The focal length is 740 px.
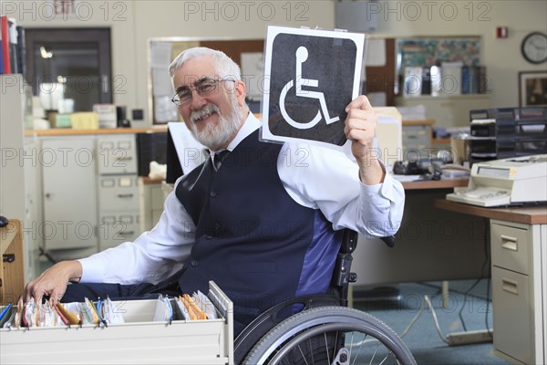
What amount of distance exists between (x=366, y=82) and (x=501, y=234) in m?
5.74

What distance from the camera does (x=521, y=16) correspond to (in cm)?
862

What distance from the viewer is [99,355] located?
49.7 inches

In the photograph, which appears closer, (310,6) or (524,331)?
(524,331)

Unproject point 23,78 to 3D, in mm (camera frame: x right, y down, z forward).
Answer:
(-1406, -587, 4168)

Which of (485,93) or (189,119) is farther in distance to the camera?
(485,93)

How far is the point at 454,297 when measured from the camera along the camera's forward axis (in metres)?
4.33

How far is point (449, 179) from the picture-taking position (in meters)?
3.18

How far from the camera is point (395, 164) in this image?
3.32m

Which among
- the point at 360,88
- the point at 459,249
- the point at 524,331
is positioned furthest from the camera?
the point at 459,249

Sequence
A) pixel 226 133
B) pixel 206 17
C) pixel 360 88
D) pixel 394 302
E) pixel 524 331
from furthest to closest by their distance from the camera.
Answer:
pixel 206 17 > pixel 394 302 > pixel 524 331 > pixel 226 133 > pixel 360 88

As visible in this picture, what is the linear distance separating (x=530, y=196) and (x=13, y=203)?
2.66 meters

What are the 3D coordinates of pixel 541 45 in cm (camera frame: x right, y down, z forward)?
(316, -161, 873)

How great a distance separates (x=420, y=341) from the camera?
11.6 feet

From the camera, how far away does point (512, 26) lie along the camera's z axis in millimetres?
8641

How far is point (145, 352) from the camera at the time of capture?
1275 millimetres

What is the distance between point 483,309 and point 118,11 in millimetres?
5185

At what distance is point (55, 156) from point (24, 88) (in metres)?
2.28

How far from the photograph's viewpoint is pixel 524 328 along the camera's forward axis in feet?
8.52

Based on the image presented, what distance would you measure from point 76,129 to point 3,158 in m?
2.60

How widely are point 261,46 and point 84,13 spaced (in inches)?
75.1

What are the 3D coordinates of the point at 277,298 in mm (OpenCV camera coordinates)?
(10, 276, 1761)

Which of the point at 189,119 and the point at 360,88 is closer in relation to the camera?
the point at 360,88
